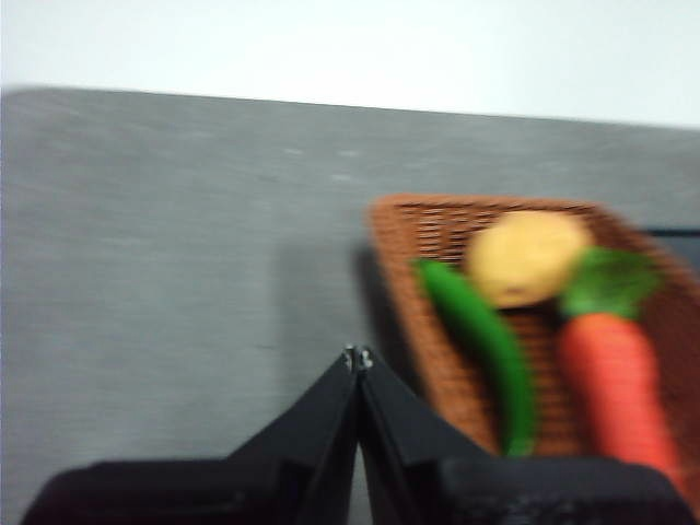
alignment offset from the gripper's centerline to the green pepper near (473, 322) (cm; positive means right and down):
(6.6, 5.9)
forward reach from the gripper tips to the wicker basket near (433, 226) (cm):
23.8
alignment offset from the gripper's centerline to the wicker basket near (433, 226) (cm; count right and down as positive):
(5.6, 3.1)
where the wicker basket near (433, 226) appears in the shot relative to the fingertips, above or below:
above
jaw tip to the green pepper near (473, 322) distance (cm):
16.5
